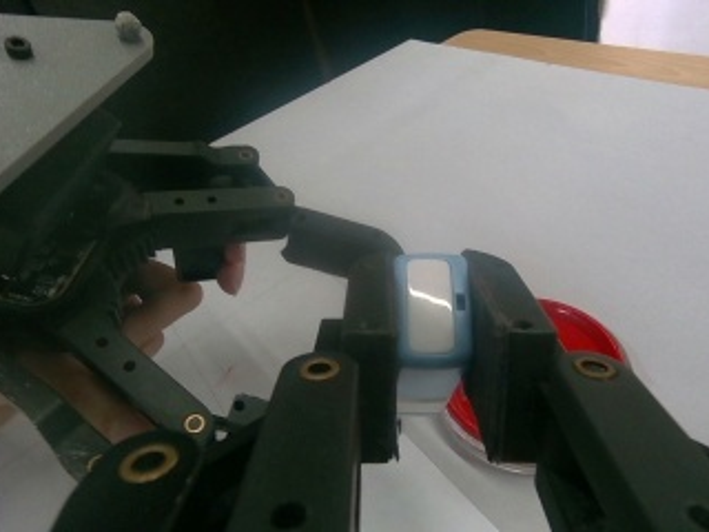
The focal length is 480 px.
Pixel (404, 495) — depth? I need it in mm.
186 millimeters.
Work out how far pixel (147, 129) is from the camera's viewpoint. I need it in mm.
1073 millimeters.
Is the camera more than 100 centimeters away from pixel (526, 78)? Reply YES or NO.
NO.
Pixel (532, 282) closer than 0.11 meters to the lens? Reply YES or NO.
NO.
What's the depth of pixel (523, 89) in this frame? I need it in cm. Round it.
41 centimeters.
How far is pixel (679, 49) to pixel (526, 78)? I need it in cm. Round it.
142 centimeters.
